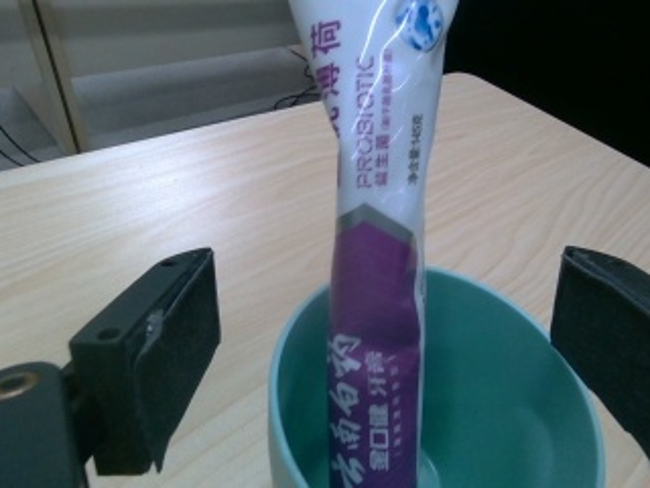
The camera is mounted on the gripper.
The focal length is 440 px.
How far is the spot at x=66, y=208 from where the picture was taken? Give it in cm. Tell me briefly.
It's 28.5 cm away.
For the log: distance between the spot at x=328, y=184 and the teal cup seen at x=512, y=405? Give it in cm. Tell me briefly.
Estimated: 23.0 cm.
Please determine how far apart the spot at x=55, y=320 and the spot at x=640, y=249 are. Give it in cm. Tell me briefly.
40.2 cm or so.
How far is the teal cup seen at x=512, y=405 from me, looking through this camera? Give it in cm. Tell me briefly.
I'd estimate 14.4 cm.
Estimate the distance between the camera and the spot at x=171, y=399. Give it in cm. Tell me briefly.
7.6 cm.
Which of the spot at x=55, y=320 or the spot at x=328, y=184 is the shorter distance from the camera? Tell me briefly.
The spot at x=55, y=320 is closest.
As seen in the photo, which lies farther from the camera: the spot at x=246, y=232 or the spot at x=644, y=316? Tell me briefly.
The spot at x=246, y=232 is deeper.
